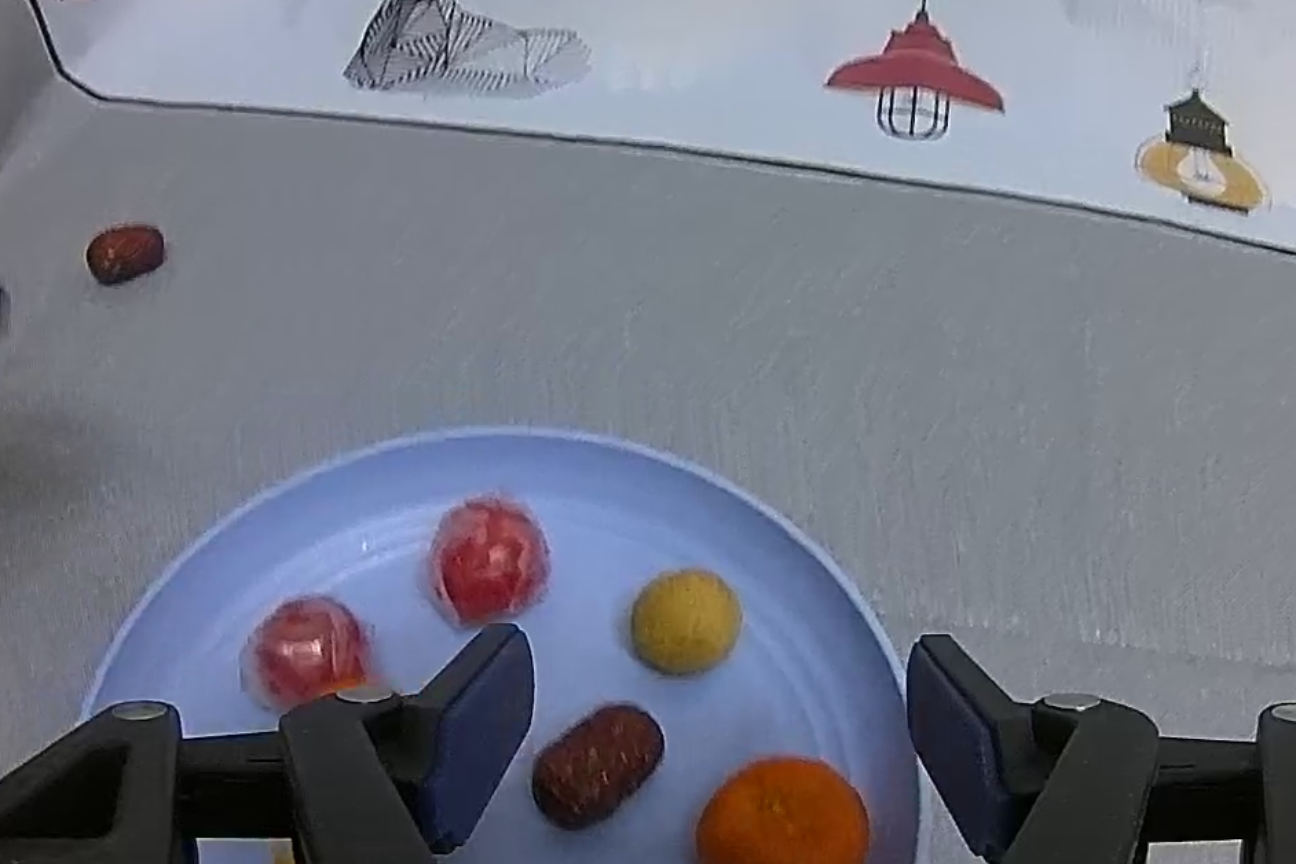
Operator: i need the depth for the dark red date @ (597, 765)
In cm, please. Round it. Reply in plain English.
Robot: From the viewpoint of this photo, the dark red date @ (597, 765) is 22 cm away.
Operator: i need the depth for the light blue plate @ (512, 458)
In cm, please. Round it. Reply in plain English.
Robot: From the viewpoint of this photo, the light blue plate @ (512, 458) is 28 cm away.
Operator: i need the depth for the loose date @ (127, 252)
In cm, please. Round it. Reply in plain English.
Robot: From the viewpoint of this photo, the loose date @ (127, 252) is 35 cm away.
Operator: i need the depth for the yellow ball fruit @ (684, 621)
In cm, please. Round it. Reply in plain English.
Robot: From the viewpoint of this photo, the yellow ball fruit @ (684, 621) is 25 cm away.
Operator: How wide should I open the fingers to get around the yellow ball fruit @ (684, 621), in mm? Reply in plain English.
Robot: The true width of the yellow ball fruit @ (684, 621) is 28 mm.
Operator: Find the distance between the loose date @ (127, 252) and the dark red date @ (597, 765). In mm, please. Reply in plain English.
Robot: The distance from the loose date @ (127, 252) to the dark red date @ (597, 765) is 278 mm.
